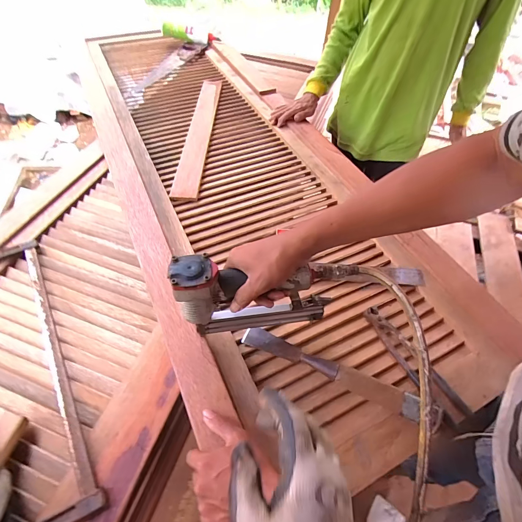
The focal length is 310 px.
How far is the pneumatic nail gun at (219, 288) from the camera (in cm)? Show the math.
Edges: (172, 294), (312, 279)
Real size ≈ 21.3 cm
Size in the image = √((312 − 172)² + (294 − 279)²) = 141 px
Depth = focal length × real size / size in the image = 310 × 21.3 / 141 = 46.8 cm
